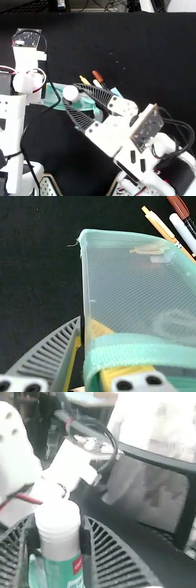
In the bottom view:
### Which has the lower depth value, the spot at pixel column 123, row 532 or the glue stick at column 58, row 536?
The nearer one is the glue stick at column 58, row 536.

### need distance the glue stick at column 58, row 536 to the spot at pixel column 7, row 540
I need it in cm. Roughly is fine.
Close to 2 cm.

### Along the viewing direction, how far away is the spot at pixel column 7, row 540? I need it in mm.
Looks like 103 mm.

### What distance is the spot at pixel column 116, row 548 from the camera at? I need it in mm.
Approximately 103 mm.

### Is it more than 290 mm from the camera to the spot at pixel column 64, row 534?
No.

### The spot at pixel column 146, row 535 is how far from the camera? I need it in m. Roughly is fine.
Around 0.56 m.

